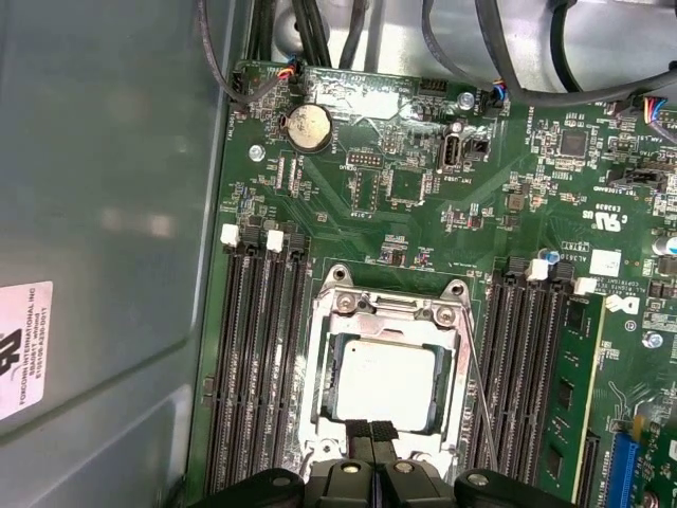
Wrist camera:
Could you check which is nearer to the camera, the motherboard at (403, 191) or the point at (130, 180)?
The point at (130, 180).
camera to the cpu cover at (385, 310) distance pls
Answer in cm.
About 19.3 centimeters.
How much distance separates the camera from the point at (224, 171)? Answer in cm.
About 20.1 centimeters.
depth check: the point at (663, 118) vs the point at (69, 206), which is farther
The point at (663, 118).
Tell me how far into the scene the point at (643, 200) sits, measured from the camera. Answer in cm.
About 19.1 centimeters.
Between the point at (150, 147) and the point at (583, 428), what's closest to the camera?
The point at (150, 147).
